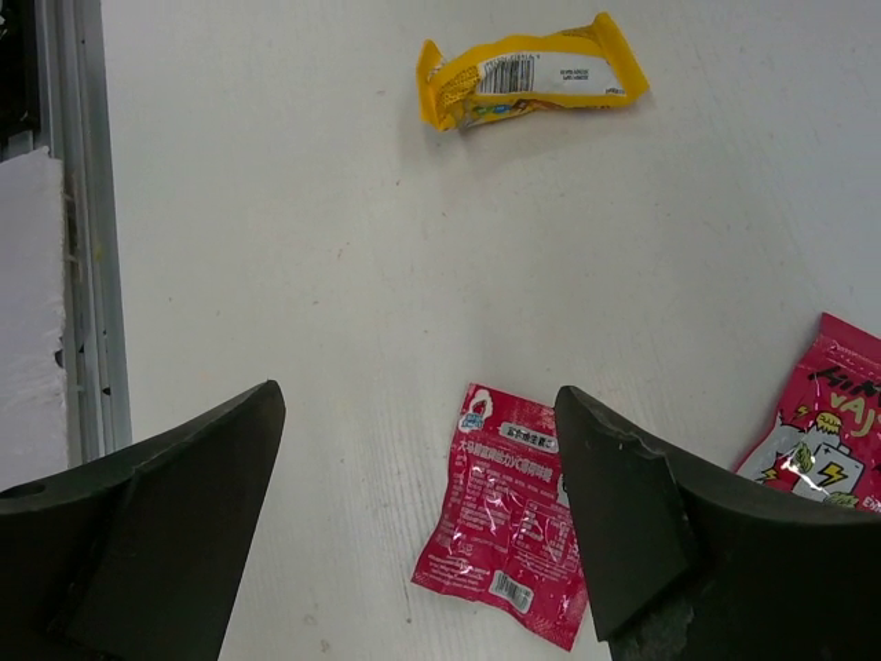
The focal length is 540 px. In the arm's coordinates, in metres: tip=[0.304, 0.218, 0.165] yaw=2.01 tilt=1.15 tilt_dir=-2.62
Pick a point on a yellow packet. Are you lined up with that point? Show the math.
Yellow packet: at (582, 68)
Where the gripper would land, going straight down: (477, 437)
Offset right in the image: about 0.064 m
Offset up in the image: about 0.194 m
Image right, in the arm's axes = (cos(yaw), sin(yaw)) = (cos(2.01), sin(2.01)) = (-0.425, 0.905)
Image up, in the arm's axes = (-sin(yaw), cos(yaw)) = (-0.905, -0.425)
Move = offset right * image right + offset up * image up = 0.064 * (-0.425, 0.905) + 0.194 * (-0.905, -0.425) = (-0.203, -0.025) m
Goal = tip + move = (0.304, 0.218) + (-0.203, -0.025) = (0.101, 0.193) m
Length of the move = sqrt((-0.203)^2 + (-0.025)^2) = 0.205 m
Lined up (within 0.02 m)? 0.205 >= 0.02, so no
